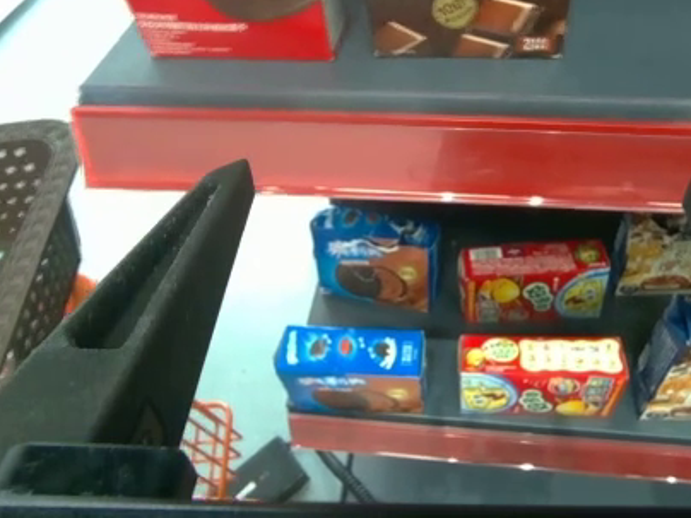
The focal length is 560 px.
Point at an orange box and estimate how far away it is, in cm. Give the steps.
Position in the image: (524, 373)
Opposite edges: (460, 375), (628, 377)
Apparent size = sqrt((628 - 460)^2 + (377 - 375)^2) = 168 px
Physical size: about 15.1 cm
Distance from the camera = focal length * physical size / apparent size = 560 * 15.1 / 168 = 50.3 cm
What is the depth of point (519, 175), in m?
0.251
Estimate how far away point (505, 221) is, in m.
0.638
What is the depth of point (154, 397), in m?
0.081
